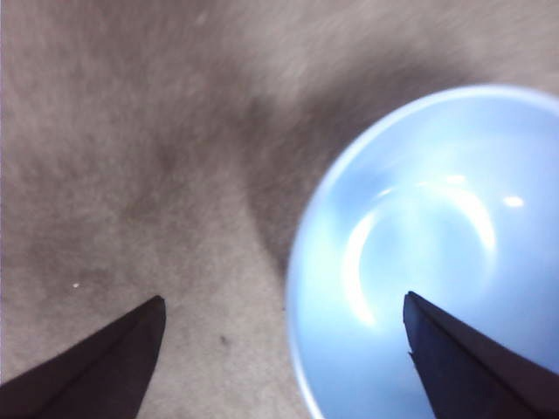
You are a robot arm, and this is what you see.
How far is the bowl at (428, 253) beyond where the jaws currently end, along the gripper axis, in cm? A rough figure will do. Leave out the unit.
5
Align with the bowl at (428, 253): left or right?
right
